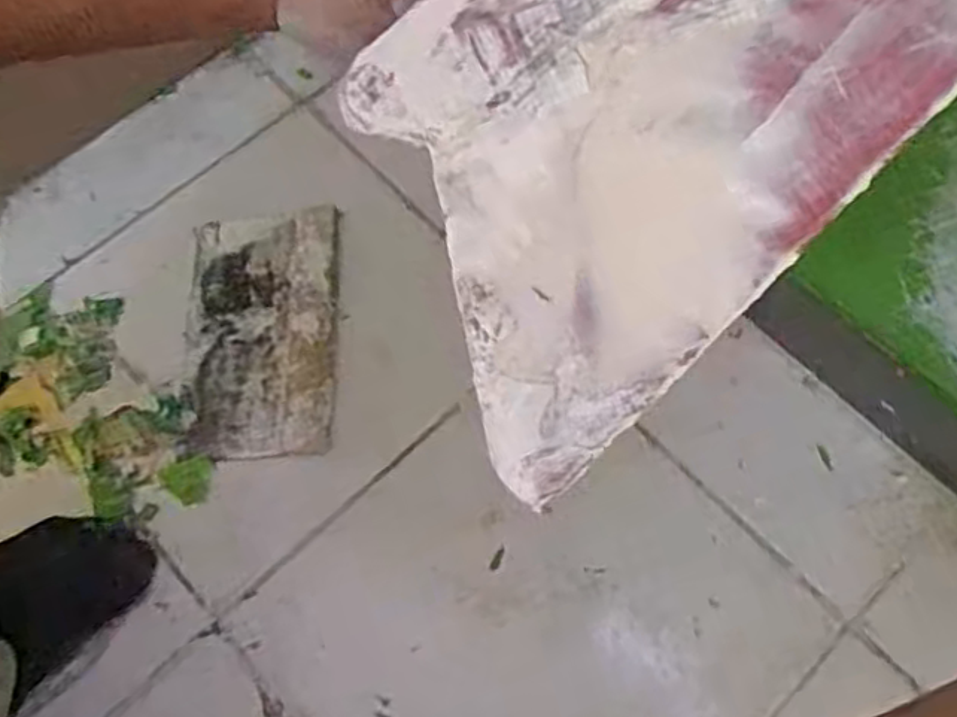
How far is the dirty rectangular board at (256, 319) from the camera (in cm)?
66.9
